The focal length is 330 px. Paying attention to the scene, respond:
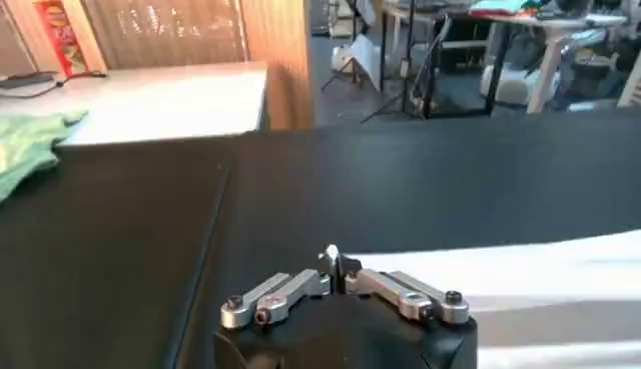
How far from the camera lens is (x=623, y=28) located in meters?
1.555

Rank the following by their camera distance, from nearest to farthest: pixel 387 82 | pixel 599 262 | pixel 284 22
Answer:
1. pixel 599 262
2. pixel 284 22
3. pixel 387 82

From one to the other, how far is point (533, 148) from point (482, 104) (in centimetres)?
276.0

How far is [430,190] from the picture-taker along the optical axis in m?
0.423

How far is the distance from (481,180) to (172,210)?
400 millimetres

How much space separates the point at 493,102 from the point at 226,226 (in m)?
2.575

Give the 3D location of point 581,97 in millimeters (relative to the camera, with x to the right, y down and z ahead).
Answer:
(2246, -740, 2797)

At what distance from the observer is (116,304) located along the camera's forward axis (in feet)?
0.976

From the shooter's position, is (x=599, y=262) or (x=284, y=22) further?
(x=284, y=22)

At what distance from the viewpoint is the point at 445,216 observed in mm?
379

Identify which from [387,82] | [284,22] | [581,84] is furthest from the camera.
[387,82]

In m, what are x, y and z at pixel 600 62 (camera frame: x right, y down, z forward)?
(2.313, -0.998, 2.693)

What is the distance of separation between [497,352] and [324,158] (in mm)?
333

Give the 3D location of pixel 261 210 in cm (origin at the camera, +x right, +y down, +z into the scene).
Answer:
(-6.9, 3.1, 40.5)

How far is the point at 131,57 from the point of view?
117.4cm

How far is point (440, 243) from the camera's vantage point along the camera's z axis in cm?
34.3

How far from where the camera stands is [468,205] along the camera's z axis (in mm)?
394

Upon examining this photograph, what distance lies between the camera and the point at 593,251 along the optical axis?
1.017 feet

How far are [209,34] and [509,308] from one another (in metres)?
1.256

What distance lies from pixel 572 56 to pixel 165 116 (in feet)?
11.603

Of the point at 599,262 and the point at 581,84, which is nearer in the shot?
the point at 599,262

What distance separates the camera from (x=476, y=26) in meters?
3.672

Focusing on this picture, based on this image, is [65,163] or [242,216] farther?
[65,163]
